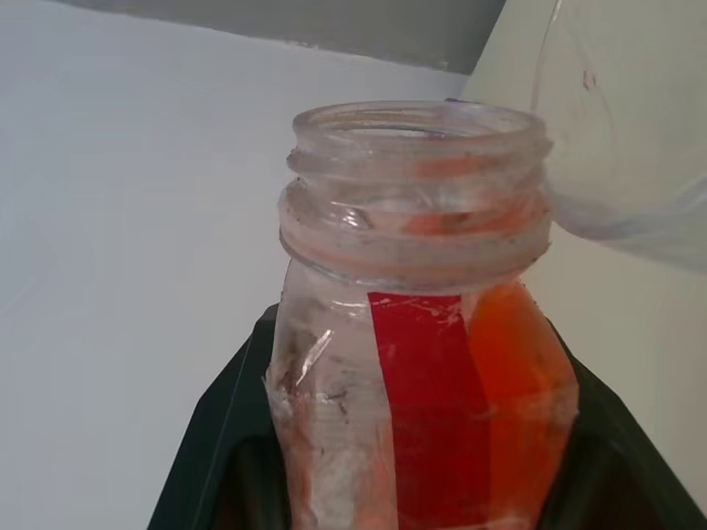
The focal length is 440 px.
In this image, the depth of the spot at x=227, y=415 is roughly six centimetres.
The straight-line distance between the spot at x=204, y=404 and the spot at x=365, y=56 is eighty-five centimetres.
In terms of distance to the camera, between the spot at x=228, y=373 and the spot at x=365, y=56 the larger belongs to the spot at x=365, y=56.
